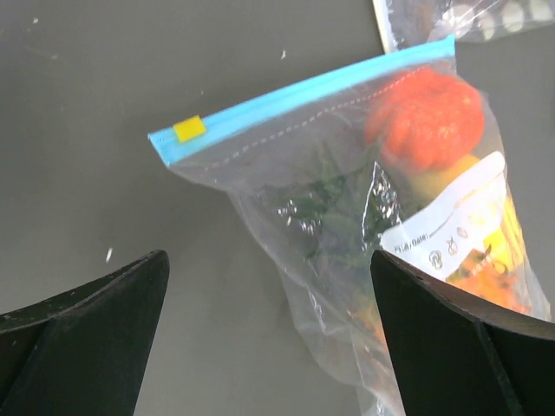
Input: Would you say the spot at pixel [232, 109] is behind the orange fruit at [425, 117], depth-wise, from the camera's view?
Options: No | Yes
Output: No
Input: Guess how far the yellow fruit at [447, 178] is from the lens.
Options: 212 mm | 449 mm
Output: 212 mm
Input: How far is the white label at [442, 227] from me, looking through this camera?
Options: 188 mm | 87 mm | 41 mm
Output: 188 mm
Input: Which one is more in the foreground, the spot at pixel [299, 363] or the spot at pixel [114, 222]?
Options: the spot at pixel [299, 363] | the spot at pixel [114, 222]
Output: the spot at pixel [114, 222]
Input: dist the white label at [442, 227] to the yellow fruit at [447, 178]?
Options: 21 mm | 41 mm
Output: 41 mm
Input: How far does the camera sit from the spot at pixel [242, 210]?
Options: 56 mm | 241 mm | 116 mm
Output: 241 mm
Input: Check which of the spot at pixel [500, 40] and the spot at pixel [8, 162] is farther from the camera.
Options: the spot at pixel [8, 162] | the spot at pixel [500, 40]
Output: the spot at pixel [500, 40]
